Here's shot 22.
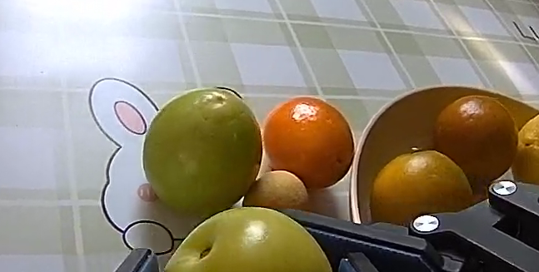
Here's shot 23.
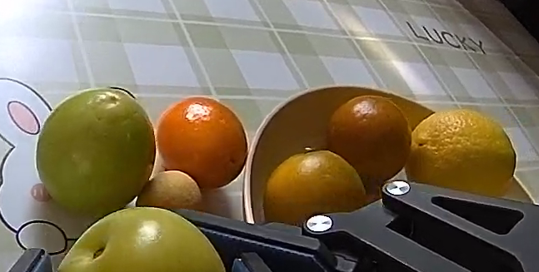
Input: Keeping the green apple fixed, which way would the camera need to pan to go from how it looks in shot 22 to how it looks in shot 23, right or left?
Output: right
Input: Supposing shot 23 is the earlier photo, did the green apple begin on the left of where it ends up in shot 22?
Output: yes
